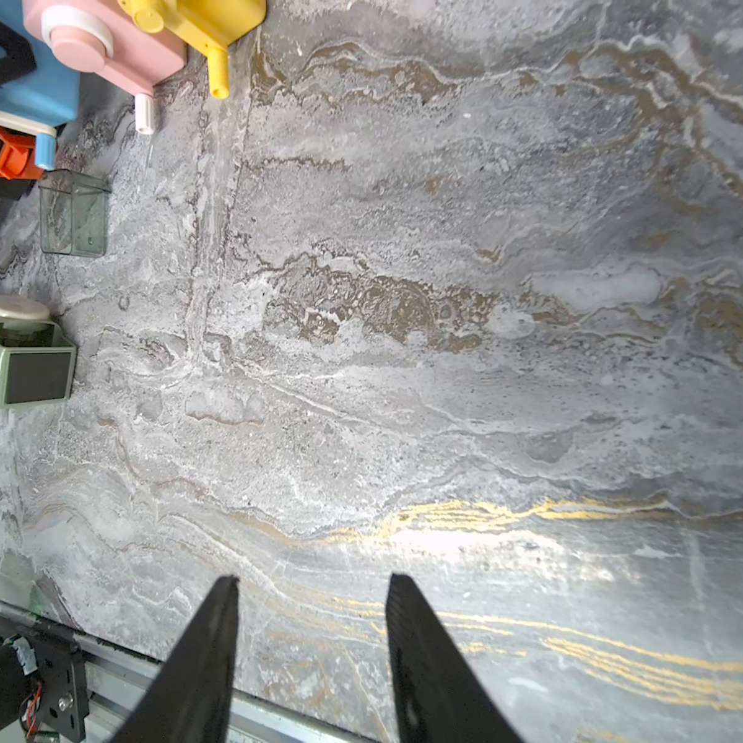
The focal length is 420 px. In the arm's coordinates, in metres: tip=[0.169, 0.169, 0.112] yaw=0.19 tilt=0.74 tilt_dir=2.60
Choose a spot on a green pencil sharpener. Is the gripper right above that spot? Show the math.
Green pencil sharpener: at (22, 354)
Where the gripper would land: (454, 491)
Error right in the picture ≈ -0.312 m
Error up in the picture ≈ 0.057 m
Picture right, in the arm's axes = (cos(yaw), sin(yaw)) = (cos(0.19), sin(0.19)) = (0.982, 0.189)
Picture up, in the arm's axes = (-sin(yaw), cos(yaw)) = (-0.189, 0.982)
Move = error right × picture right + error up × picture up = -0.312 × (0.982, 0.189) + 0.057 × (-0.189, 0.982) = (-0.317, -0.003) m
Goal = tip + move = (0.169, 0.169) + (-0.317, -0.003) = (-0.148, 0.166) m
Length of the move = √((-0.317)² + (-0.003)²) = 0.317 m
Lined up (within 0.02 m)? 0.317 ≥ 0.02, so no
